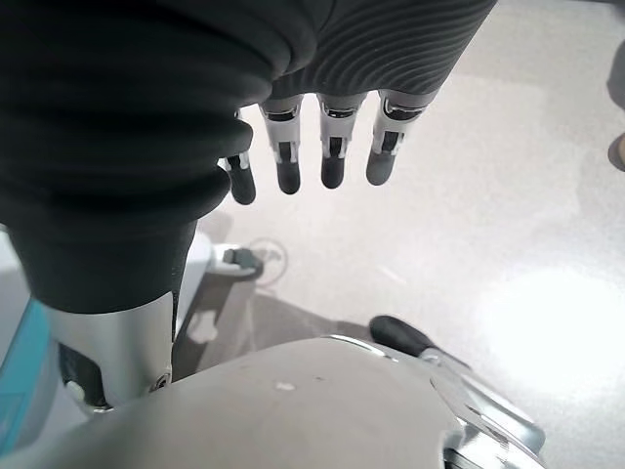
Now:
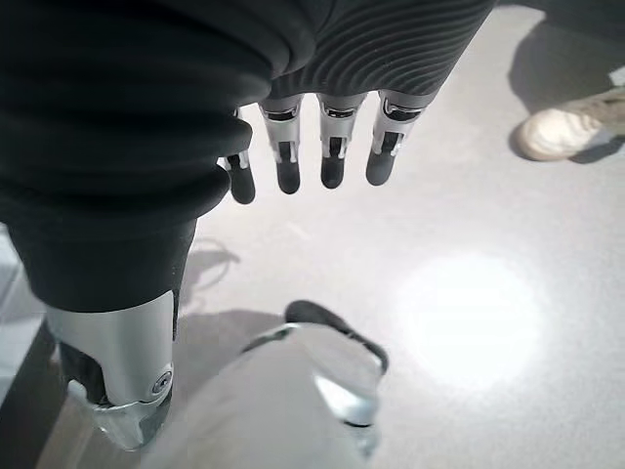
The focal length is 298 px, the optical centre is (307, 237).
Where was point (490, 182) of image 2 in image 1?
[586, 197]
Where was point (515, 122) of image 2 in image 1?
[616, 133]
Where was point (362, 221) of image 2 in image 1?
[443, 238]
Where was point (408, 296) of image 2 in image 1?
[493, 314]
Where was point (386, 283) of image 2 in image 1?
[469, 301]
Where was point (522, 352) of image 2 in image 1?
out of view
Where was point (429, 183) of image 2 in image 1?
[515, 200]
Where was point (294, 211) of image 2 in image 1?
[374, 229]
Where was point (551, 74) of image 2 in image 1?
out of view
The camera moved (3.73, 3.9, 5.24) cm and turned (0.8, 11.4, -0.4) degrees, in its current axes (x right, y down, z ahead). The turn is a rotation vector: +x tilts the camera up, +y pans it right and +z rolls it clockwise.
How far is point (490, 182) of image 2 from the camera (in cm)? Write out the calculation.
Same point in image 1: (586, 197)
Lens distortion: small
With the camera's turn undone = (586, 197) rotated by (-0.8, -11.4, 0.4) degrees = (491, 208)
Parallax in y = 208 − 182 = 26 px
Pixels from centre = 208 − 237 = -29 px
Depth = (focal length × move down − pixels from centre × move ahead) ÷ parallax = (298 × 3.9 − (-29) × 5.24) ÷ 26 = (1162.2 − (-151.96)) ÷ 26 = 1314.16 ÷ 26 = 50.5 cm
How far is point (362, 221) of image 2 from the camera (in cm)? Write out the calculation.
Same point in image 1: (443, 238)
Lens distortion: small
With the camera's turn undone = (443, 238) rotated by (-0.8, -11.4, 0.4) degrees = (377, 243)
Parallax in y = 243 − 221 = 22 px
Pixels from centre = 243 − 237 = 6 px
Depth = (focal length × move down − pixels from centre × move ahead) ÷ parallax = (298 × 3.9 − 6 × 5.24) ÷ 22 = (1162.2 − 31.44) ÷ 22 = 1130.76 ÷ 22 = 51.4 cm
